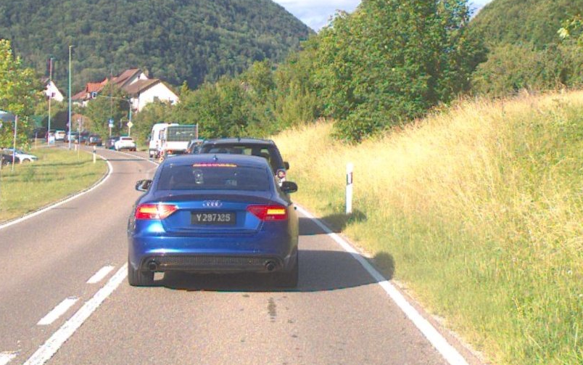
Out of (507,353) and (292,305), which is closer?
(507,353)

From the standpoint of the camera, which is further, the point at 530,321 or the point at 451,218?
the point at 451,218

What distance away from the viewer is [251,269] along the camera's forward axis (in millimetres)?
11734

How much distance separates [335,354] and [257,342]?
760 millimetres

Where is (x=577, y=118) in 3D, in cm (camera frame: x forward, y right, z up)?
(2668, 656, 140)

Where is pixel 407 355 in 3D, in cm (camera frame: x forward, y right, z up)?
(859, 85, -120)

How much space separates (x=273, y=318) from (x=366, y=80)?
37315 mm

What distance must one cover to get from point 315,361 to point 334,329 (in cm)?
139

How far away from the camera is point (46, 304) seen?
1117 centimetres

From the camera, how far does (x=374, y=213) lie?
22753 mm

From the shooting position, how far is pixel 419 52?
44513 mm

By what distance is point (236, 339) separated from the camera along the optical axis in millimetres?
9254

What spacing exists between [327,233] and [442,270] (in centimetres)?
778

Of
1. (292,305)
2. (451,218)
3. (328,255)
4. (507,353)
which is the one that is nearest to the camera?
(507,353)

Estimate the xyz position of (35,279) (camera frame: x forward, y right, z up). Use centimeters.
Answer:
(1312, -285, -103)

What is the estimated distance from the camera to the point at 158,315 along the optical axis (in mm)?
10665

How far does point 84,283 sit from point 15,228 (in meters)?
8.31

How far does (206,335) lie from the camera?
9360mm

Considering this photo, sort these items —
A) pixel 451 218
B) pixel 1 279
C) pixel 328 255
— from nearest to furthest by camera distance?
pixel 1 279 → pixel 328 255 → pixel 451 218

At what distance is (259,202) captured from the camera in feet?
38.6

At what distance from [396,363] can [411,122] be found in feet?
125

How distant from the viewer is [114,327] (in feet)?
32.2

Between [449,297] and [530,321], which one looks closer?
[530,321]
